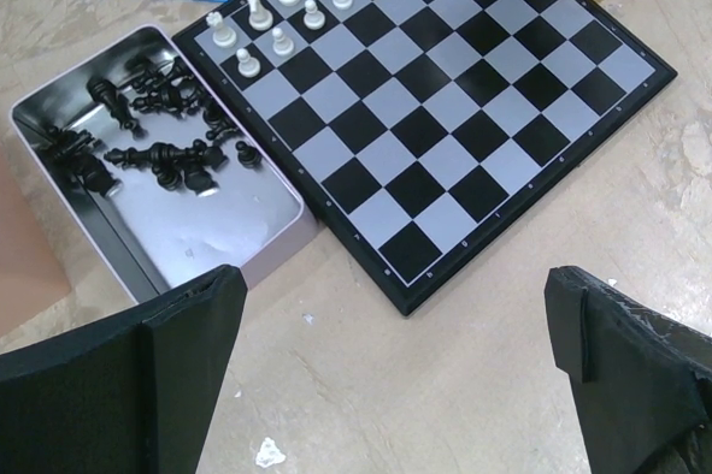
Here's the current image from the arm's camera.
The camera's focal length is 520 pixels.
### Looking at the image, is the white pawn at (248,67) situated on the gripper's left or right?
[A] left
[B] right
A

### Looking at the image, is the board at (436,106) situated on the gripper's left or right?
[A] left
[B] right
B

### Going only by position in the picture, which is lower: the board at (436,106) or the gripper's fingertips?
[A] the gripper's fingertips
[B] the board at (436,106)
A

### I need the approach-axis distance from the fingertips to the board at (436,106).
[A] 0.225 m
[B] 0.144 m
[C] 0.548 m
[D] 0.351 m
A

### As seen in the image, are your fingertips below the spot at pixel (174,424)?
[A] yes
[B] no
B

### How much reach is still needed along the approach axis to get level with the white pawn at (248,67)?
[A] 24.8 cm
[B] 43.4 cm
A

